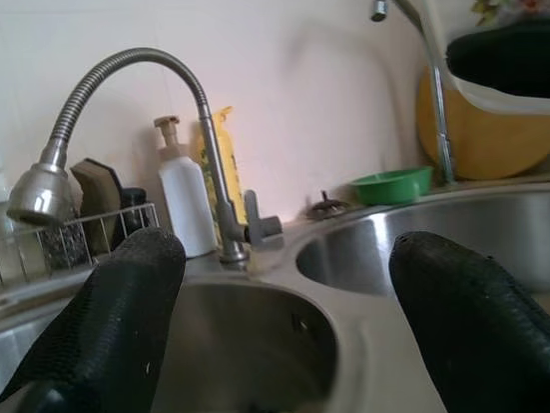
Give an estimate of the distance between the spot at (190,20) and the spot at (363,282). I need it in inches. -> Around 17.9 in.
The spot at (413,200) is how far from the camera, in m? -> About 0.656 m.
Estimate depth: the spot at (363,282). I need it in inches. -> Somewhere near 22.6 in.
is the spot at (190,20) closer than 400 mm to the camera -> No.
